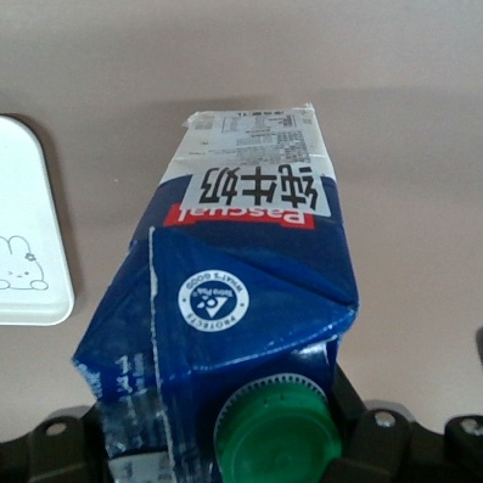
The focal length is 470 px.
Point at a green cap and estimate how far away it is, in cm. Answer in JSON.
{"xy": [276, 432], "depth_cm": 10.8}
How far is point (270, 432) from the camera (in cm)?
10.8
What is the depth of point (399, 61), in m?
0.370
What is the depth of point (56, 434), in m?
0.105
